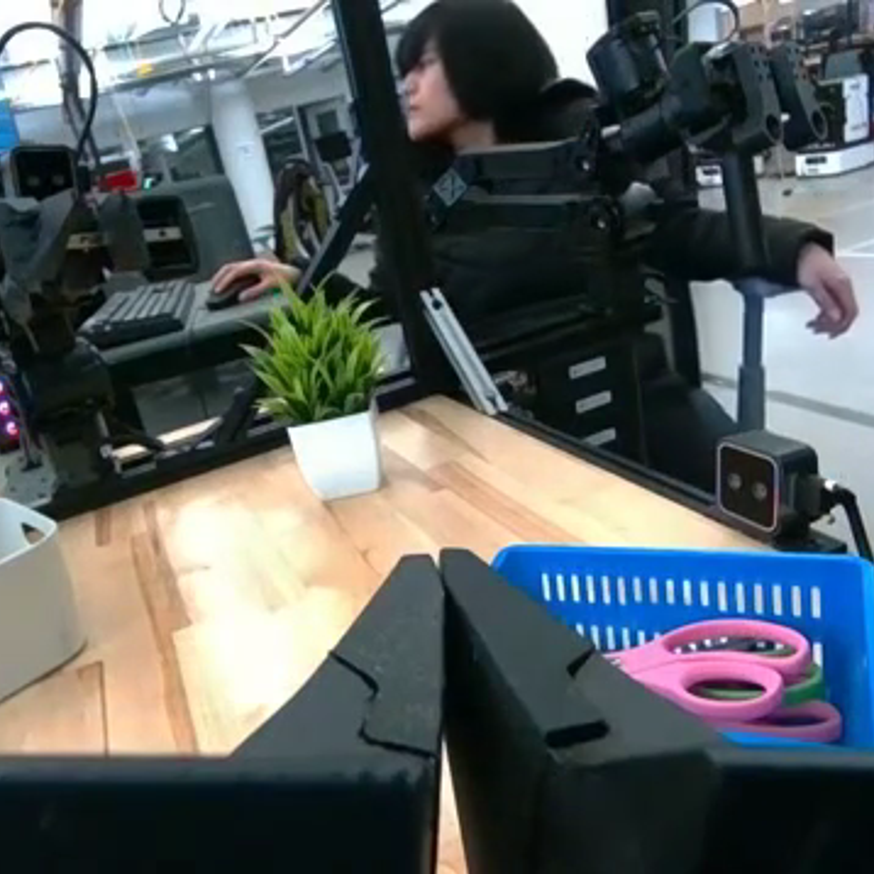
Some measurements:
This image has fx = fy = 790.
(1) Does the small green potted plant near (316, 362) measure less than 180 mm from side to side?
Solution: yes
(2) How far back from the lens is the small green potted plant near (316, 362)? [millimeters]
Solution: 586 mm
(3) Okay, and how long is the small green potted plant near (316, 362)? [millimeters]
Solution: 148 mm
